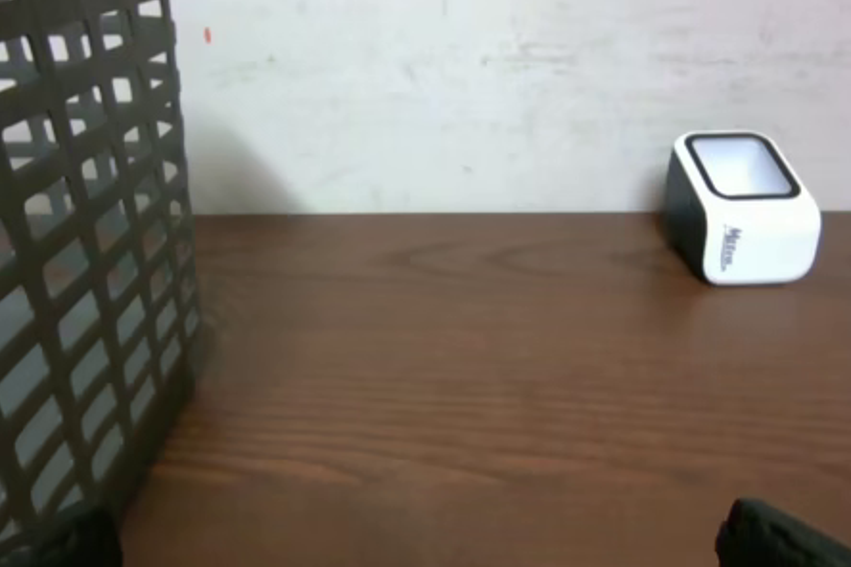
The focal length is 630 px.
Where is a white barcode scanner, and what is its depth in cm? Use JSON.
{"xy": [744, 221], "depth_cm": 45.7}
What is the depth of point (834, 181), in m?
0.586
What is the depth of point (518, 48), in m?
0.536
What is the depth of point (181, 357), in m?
0.352
